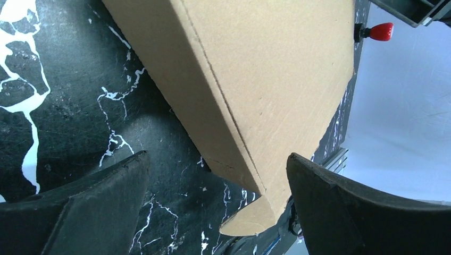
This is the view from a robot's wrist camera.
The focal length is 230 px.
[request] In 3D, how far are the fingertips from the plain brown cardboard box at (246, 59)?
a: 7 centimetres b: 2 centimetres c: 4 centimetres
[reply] a
